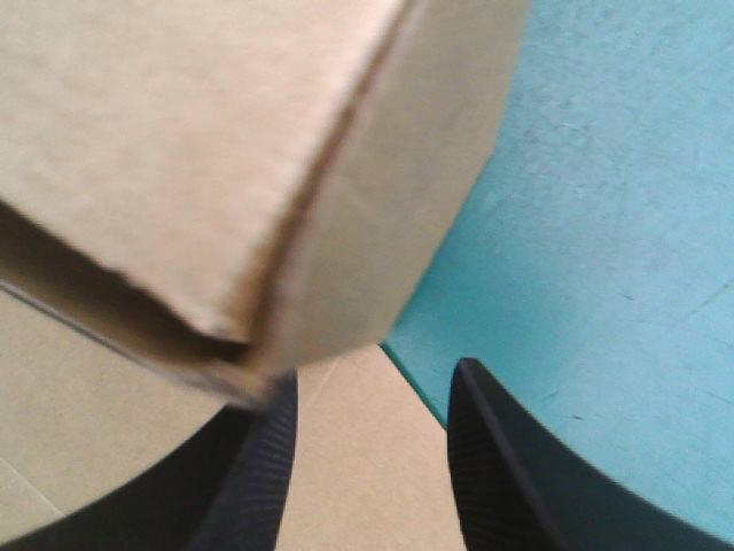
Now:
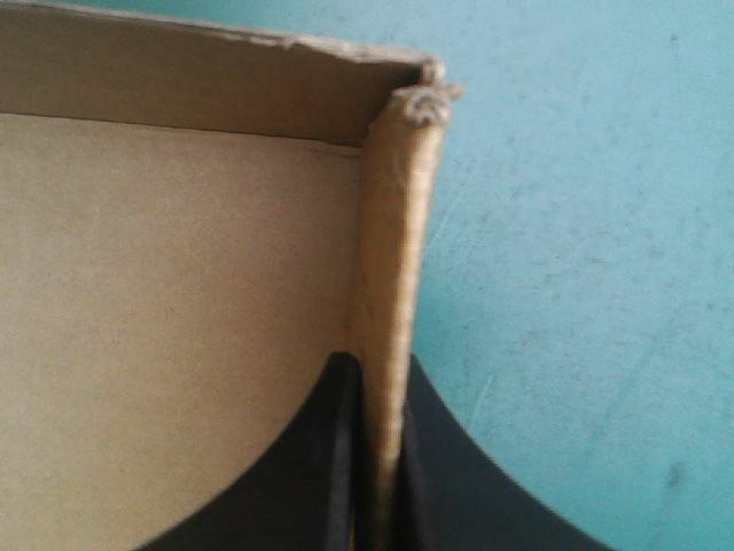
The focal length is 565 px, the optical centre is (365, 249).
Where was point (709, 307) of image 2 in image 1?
out of view
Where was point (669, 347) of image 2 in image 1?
out of view
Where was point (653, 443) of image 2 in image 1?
out of view
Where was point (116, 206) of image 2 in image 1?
out of view
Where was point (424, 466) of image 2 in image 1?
on the gripper
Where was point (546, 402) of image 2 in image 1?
out of view
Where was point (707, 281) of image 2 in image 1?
out of view
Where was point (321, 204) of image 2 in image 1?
out of view
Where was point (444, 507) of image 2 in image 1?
on the gripper
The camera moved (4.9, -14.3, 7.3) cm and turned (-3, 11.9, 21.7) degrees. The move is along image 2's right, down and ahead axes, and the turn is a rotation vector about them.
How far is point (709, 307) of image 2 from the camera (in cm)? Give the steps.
Match in image 1: out of view, so can't triangulate
Depth ~ 17.4 cm
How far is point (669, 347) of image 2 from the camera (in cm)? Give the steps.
Match in image 1: out of view, so can't triangulate
Depth ~ 17.5 cm
